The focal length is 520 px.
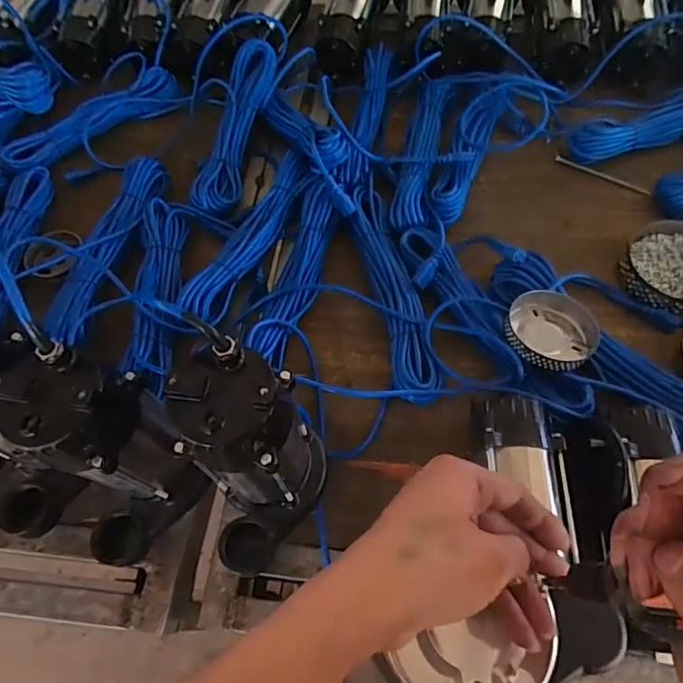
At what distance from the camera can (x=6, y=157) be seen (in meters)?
0.896

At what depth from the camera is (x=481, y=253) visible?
75.0cm

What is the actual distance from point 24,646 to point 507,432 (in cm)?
137.0

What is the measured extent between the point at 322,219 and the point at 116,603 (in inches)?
22.33

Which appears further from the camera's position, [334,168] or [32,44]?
[32,44]

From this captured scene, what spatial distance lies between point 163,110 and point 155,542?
0.798 metres

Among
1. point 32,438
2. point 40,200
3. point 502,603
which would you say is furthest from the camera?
point 40,200

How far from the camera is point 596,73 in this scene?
92.9cm

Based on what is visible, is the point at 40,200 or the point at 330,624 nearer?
the point at 330,624

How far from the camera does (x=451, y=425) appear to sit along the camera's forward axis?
2.063 feet

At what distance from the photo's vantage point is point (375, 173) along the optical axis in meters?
0.820

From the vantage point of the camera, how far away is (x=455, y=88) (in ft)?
2.998

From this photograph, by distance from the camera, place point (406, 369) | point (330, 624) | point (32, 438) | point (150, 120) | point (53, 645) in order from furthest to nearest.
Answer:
point (53, 645)
point (150, 120)
point (406, 369)
point (32, 438)
point (330, 624)

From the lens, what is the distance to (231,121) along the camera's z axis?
88.9cm

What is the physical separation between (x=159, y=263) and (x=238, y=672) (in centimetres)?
63.8

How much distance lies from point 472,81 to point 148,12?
0.659 meters

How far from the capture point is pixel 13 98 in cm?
94.8

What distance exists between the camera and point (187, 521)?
600mm

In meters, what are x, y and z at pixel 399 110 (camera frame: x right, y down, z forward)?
(0.108, -0.428, 0.957)

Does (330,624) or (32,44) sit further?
(32,44)

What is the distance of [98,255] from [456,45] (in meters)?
0.712

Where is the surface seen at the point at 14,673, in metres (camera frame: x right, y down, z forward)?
(-0.802, 0.815, 1.266)

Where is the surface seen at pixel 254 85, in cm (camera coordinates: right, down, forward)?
(-15.3, -45.1, 90.8)
